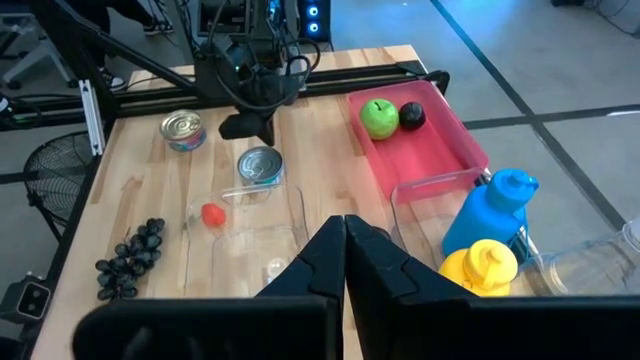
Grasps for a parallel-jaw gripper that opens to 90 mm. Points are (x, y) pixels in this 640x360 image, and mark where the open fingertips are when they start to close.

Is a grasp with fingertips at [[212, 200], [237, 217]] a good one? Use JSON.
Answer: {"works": false, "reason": "slips"}

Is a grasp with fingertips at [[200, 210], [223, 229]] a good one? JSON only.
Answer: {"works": true}

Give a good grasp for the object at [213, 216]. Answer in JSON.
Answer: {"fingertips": [[199, 226], [230, 211]]}

